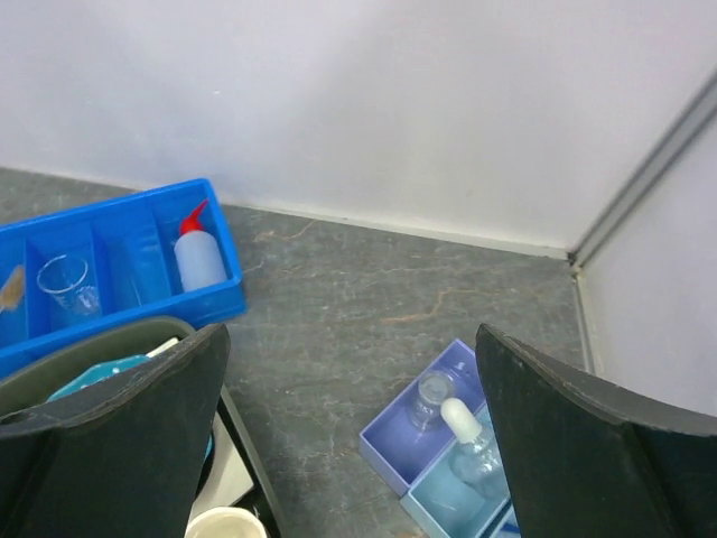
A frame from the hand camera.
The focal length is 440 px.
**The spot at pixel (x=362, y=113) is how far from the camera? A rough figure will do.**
579 millimeters

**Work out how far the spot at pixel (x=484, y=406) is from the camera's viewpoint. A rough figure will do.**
514 millimeters

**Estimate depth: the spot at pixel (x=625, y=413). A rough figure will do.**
71 millimeters

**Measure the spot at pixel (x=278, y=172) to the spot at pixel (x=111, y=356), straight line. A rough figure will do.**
348 millimeters

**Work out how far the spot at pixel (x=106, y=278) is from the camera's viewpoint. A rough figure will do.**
603 millimeters

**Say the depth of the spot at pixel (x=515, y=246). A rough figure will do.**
725 millimeters

